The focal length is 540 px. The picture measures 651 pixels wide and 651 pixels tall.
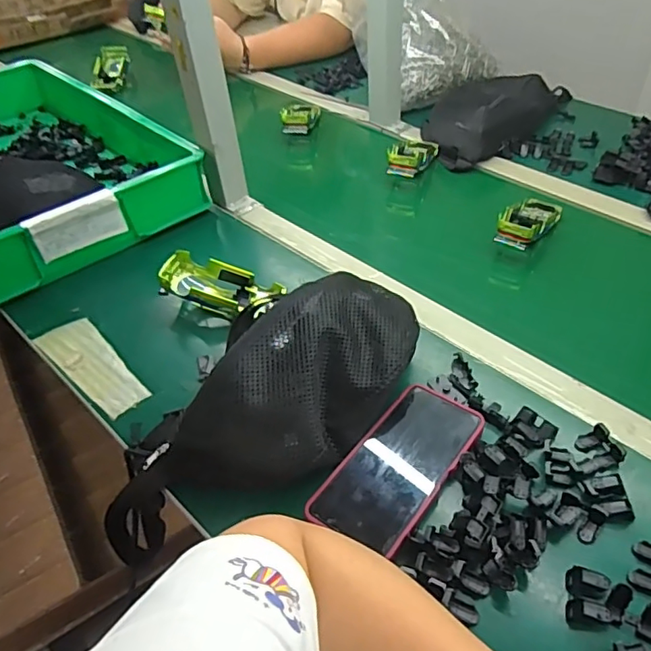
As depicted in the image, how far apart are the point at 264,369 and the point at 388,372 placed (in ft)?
0.35

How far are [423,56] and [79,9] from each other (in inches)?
37.18

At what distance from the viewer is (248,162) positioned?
1.27 meters

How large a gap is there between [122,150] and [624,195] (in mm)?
773

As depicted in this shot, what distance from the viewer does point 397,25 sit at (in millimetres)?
855

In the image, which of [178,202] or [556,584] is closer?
[556,584]

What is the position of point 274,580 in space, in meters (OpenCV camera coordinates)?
(-0.025, 0.130, 0.267)

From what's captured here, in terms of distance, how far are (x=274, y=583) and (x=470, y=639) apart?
12.5 cm

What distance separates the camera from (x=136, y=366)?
0.57 metres

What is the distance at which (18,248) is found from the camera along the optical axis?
25.12 inches

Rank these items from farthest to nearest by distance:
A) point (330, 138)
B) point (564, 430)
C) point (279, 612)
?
point (330, 138) > point (564, 430) > point (279, 612)

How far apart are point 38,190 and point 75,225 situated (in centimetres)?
9.6

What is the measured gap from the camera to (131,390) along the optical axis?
547 millimetres

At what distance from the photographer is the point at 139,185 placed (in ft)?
2.30

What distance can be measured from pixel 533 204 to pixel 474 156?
136mm

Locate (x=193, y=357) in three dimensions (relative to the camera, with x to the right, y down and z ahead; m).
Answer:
(-0.136, 0.036, 0.578)

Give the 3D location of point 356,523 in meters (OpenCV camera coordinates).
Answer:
(0.024, 0.153, 0.403)

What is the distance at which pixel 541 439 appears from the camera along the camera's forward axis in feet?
1.46

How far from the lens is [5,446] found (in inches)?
32.32

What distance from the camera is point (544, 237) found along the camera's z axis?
2.313 feet

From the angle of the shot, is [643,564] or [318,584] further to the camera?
[643,564]

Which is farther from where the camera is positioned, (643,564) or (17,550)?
(17,550)

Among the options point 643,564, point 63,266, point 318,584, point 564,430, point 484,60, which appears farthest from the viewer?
point 484,60
